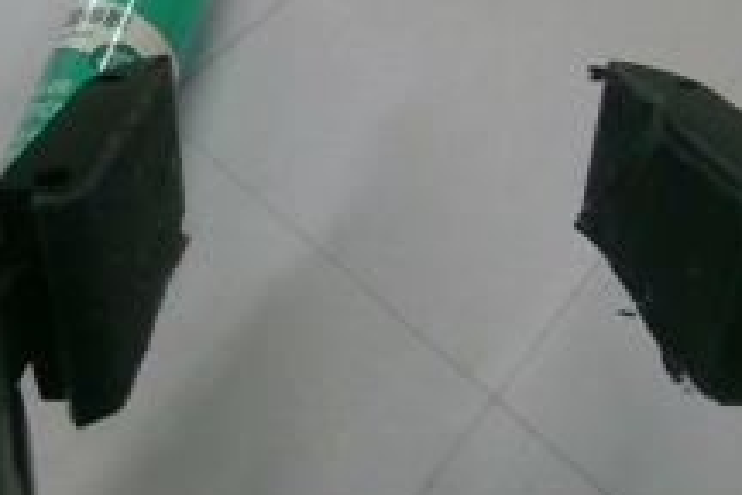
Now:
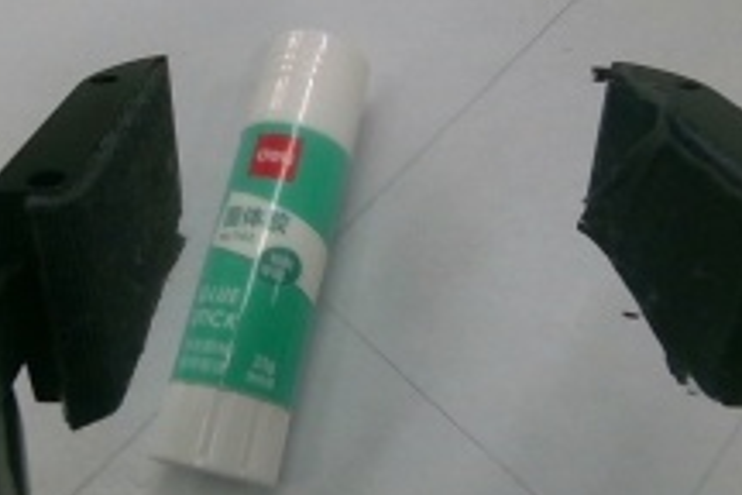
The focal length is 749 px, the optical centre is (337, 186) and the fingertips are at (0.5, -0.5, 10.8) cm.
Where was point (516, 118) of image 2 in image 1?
out of view
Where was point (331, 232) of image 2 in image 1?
[187, 49]
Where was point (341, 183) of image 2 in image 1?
[200, 6]
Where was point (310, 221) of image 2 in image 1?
[163, 32]
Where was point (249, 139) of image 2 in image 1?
out of view
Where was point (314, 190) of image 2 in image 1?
[170, 3]
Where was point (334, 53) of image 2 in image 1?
out of view
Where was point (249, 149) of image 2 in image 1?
out of view
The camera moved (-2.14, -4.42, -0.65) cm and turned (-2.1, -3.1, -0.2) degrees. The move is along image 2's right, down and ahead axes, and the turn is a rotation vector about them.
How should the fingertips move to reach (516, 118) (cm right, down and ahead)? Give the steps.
Match in image 1: out of view, so can't triangulate
Depth by eye ~ 18.9 cm
Right of the camera = (x - centre x) * depth / focal length = (516 - 337) * 18.9 / 749 = 4.5 cm
Down from the camera = (y - centre y) * depth / focal length = (118 - 186) * 18.9 / 749 = -1.7 cm
From the fingertips = (right, down, depth) - fingertips = (4.5, -1.7, 18.9) - (0.5, -0.5, 10.8) = (4.0, -1.2, 8.1) cm
Between the fingers? no
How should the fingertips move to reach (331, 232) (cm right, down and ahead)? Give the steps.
Match in image 1: (187, 49)
Lens distortion: small
Without the rotation = (187, 49) rotated by (2.1, 3.1, 0.2) degrees = (228, 21)
Disparity in y = 21 - 232 = -211 px
Pixels from centre = 21 - 186 = -165 px
Depth = (focal length * move down - pixels from centre * move ahead) / disparity = (749 * (-4.42) - (-165) * (-0.65)) / (-211) = (-3310.58 - 107.25) / (-211) = -3417.83 / (-211) = 16.2 cm
Right of the camera = (x - centre x) * depth / focal length = (331 - 337) * 16.2 / 749 = -0.1 cm
Down from the camera = (y - centre y) * depth / focal length = (232 - 186) * 16.2 / 749 = 1.0 cm
From the fingertips = (right, down, depth) - fingertips = (-0.1, 1.0, 16.2) - (0.5, -0.5, 10.8) = (-0.6, 1.5, 5.4) cm
Between the fingers? no
